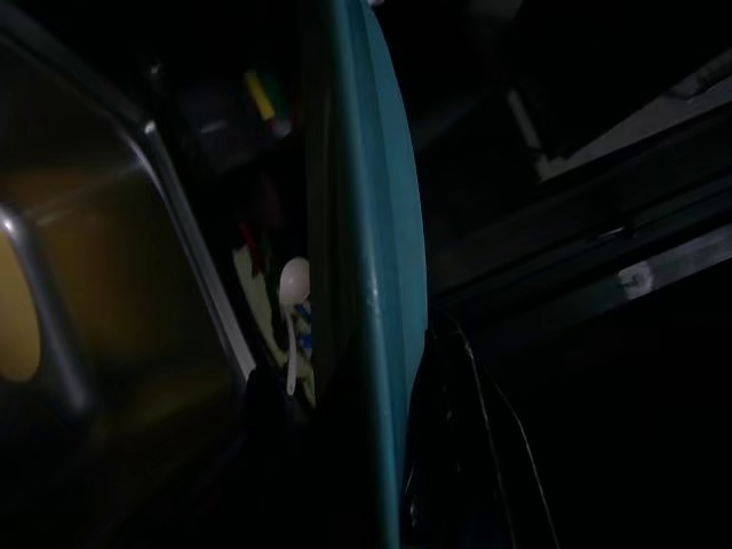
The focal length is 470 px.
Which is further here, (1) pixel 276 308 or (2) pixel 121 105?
(1) pixel 276 308

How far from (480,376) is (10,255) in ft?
1.902

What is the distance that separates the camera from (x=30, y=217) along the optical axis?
1.656 feet

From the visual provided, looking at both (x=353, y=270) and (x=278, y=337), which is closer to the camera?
(x=353, y=270)

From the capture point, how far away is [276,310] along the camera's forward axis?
2.237ft

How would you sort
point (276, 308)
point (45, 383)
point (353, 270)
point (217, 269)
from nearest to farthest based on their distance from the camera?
point (353, 270), point (45, 383), point (217, 269), point (276, 308)

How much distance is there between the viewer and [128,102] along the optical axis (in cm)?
51.1

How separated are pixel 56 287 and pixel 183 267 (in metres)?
0.140

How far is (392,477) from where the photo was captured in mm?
64

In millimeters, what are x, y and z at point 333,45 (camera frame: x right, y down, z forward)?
(-6, -37, 75)

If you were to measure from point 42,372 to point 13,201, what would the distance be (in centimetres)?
18.5

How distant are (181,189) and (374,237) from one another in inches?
21.67

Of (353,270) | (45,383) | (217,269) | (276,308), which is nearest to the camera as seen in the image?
(353,270)

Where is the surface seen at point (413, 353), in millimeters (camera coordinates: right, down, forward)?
(7, 14, 76)

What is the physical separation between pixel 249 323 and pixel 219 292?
0.055 metres

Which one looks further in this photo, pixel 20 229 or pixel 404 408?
pixel 20 229

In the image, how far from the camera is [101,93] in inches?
18.73

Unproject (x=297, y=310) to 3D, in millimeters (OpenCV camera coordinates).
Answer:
(-118, 68, 763)

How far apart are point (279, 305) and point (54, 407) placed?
310mm

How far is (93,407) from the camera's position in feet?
1.657

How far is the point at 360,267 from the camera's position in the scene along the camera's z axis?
0.068 metres

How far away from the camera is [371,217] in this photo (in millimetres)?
69

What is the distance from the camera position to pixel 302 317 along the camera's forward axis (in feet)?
2.495
